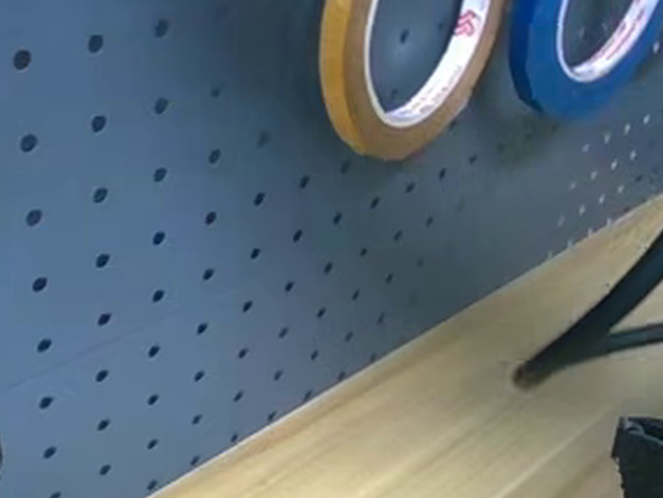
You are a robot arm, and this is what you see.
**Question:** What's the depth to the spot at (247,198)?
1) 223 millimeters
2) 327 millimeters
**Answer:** 2

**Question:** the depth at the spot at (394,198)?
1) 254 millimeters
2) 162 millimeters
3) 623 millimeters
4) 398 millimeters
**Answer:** 4

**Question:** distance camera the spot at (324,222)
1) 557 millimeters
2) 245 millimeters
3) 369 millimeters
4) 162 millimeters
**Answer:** 3

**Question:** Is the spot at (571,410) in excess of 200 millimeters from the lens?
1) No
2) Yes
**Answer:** 2

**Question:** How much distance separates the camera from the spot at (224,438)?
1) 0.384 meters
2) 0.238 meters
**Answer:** 1

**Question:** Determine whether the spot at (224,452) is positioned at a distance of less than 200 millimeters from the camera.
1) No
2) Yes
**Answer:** 1

